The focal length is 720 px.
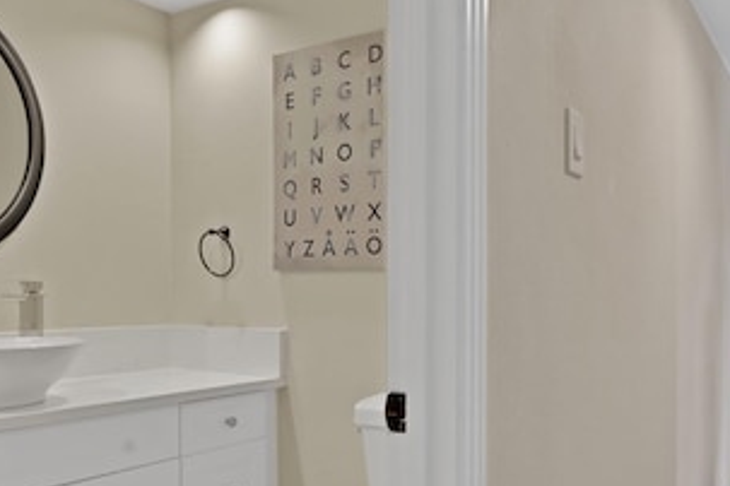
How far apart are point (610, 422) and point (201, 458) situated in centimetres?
134

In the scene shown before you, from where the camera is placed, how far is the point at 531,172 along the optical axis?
124 cm

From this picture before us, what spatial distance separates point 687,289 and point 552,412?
123 cm

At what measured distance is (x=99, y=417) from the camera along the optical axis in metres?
2.05

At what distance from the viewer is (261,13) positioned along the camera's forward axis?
9.32 feet

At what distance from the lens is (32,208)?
2660 millimetres

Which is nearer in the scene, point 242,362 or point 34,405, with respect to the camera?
point 34,405

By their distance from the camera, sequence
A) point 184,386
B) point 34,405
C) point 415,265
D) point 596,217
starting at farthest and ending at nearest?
point 184,386 > point 34,405 > point 596,217 > point 415,265

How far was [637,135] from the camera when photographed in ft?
5.97

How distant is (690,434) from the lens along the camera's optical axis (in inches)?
88.1

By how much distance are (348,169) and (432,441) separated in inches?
62.7

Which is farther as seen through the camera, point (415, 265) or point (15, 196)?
point (15, 196)

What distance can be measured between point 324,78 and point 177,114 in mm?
727

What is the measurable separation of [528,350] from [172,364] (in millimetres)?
2001

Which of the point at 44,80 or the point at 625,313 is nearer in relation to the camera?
the point at 625,313

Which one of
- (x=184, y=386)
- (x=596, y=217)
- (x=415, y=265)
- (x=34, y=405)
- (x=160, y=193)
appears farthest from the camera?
(x=160, y=193)

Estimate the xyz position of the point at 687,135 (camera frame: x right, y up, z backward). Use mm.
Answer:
(1099, 366, -2341)

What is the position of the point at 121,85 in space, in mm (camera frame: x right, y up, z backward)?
(-869, 567, -2928)

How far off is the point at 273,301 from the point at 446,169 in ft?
5.64

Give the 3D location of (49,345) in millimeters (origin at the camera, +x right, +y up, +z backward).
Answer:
(-789, -273, -1990)

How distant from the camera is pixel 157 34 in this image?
10.1 feet

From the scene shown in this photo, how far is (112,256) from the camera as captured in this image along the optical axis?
9.34 ft

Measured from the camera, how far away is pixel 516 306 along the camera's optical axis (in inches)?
46.4
